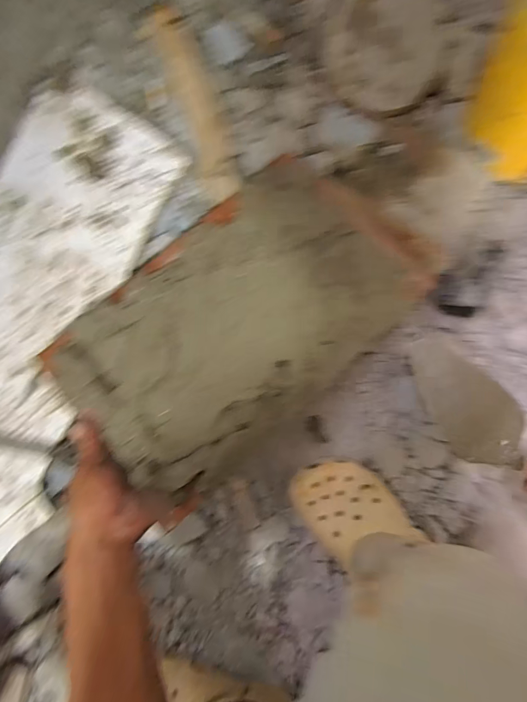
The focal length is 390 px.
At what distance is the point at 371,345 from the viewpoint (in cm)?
52.2

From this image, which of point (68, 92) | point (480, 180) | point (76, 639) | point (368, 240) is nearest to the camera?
point (76, 639)

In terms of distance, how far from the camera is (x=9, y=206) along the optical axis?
48.3 cm

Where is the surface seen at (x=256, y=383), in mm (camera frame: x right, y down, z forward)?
(-8, 34, 411)

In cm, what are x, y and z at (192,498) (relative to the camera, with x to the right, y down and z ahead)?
(-7.2, 15.0, 39.3)

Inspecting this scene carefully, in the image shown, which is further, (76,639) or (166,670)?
(166,670)

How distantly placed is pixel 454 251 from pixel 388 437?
26.9cm

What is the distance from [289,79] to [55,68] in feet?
0.957

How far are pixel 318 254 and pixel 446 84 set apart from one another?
32.2 centimetres

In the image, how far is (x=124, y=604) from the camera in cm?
33.0

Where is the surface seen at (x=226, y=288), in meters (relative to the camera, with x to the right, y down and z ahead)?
(-0.043, -0.072, 0.443)

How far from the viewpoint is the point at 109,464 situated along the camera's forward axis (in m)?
0.395

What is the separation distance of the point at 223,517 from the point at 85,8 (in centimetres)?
66.5

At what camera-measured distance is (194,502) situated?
39.4 cm

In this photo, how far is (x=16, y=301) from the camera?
49.1 centimetres

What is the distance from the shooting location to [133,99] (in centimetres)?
49.3

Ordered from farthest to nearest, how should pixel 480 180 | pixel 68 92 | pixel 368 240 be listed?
pixel 480 180
pixel 68 92
pixel 368 240

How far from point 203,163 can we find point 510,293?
43.6 centimetres

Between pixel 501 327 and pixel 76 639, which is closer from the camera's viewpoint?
pixel 76 639

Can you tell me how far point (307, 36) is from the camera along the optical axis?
524 mm

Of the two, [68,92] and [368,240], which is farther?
[68,92]

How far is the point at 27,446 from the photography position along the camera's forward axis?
506 millimetres

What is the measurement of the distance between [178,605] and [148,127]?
64.8 cm
